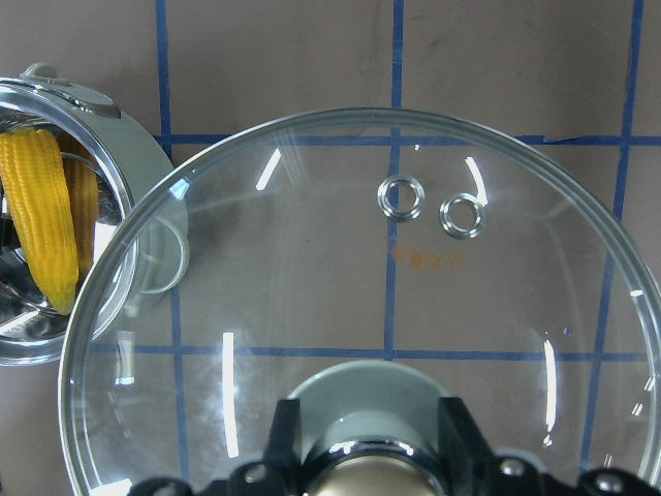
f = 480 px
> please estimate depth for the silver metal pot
It's 0.401 m away.
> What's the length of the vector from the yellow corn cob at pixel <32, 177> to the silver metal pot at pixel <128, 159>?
~0.104 m
